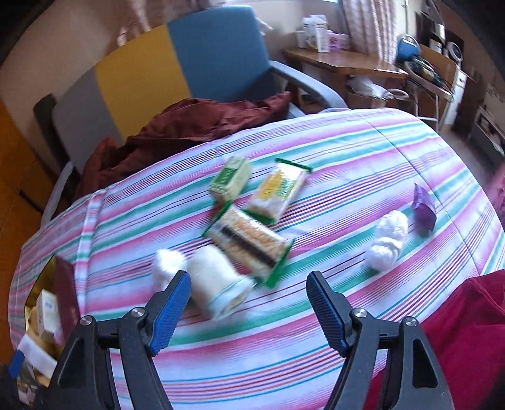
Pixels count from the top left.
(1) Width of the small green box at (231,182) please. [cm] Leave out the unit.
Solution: 4.2
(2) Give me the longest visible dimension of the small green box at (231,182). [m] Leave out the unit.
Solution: 0.076
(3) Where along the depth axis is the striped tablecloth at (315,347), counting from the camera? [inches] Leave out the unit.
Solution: 6.3
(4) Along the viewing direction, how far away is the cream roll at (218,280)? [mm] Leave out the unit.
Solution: 181
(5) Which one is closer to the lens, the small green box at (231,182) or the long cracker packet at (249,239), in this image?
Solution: long cracker packet
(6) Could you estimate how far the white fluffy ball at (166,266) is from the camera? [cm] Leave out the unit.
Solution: 20.9
